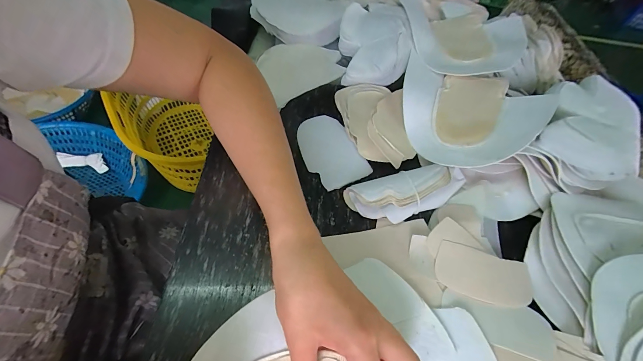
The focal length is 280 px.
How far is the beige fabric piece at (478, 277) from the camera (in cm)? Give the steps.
Opposite edges: (434, 261), (532, 291)
Actual span ~ 9.9 cm
Apparent span = sqrt((532 - 434)**2 + (291 - 261)**2) = 102 px
Distance = focal length * actual span / apparent span = 280 * 9.9 / 102 = 27.2 cm
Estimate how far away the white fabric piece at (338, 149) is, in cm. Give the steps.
Opposite edges: (306, 120), (350, 183)
Actual span ~ 9.6 cm
Apparent span = sqrt((350 - 306)**2 + (183 - 120)**2) = 77 px
Distance = focal length * actual span / apparent span = 280 * 9.6 / 77 = 34.9 cm
